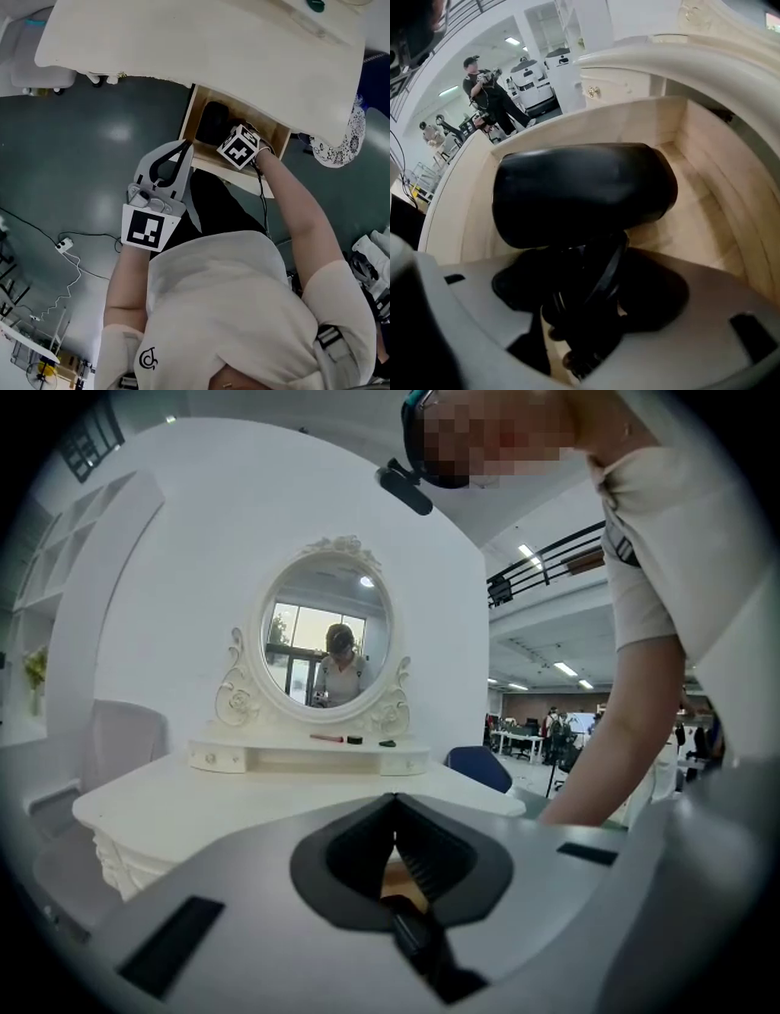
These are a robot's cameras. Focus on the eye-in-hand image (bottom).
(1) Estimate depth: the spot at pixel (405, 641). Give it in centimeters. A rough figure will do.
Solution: I'd estimate 65 cm.
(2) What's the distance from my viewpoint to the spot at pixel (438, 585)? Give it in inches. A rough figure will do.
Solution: Looks like 27 in.
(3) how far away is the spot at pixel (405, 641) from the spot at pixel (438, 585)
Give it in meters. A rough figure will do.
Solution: About 0.31 m apart.
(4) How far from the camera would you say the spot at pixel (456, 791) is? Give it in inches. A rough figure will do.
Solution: Its depth is about 19 in.
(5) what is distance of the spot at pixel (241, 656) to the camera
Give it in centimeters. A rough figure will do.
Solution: Close to 45 cm.
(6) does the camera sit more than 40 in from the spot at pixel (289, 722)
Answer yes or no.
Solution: no
